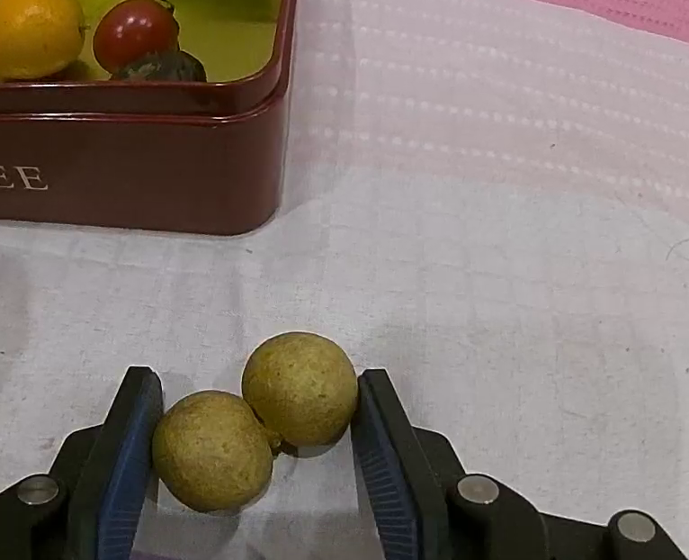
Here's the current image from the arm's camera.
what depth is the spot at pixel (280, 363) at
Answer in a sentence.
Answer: The depth of the spot at pixel (280, 363) is 11 cm.
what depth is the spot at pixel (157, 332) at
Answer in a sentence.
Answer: The depth of the spot at pixel (157, 332) is 13 cm.
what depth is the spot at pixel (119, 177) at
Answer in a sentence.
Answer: The depth of the spot at pixel (119, 177) is 13 cm.
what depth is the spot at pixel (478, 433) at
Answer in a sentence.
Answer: The depth of the spot at pixel (478, 433) is 13 cm.
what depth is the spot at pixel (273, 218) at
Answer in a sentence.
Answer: The depth of the spot at pixel (273, 218) is 16 cm.
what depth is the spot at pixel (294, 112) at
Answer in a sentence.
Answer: The depth of the spot at pixel (294, 112) is 18 cm.
